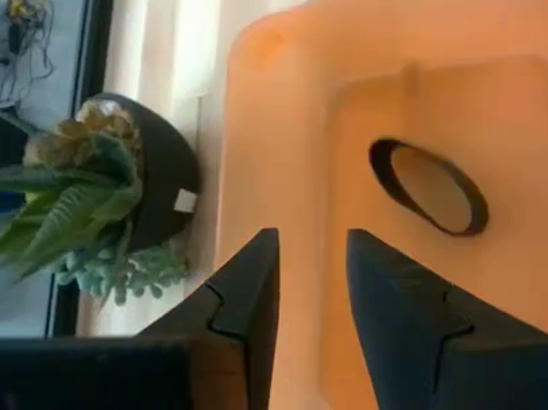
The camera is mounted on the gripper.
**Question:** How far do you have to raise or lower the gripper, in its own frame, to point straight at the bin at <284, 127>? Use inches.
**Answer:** up: 0.1 inches

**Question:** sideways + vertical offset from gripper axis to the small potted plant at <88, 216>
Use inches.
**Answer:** left: 3.9 inches; down: 1.4 inches

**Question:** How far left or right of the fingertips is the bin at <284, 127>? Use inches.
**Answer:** left: 0.2 inches

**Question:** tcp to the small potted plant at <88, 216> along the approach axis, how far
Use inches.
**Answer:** ~3.6 inches

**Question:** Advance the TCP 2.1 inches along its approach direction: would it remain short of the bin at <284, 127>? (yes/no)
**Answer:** yes

